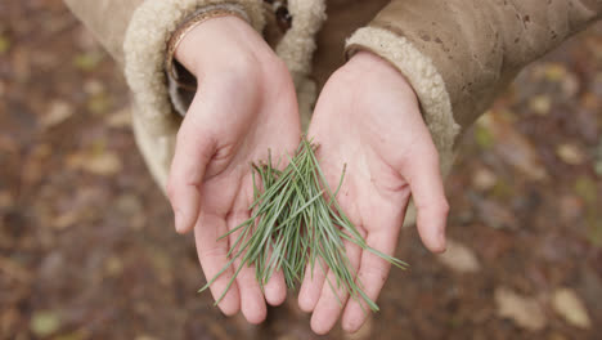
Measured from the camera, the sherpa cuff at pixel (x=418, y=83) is 0.389 metres away.
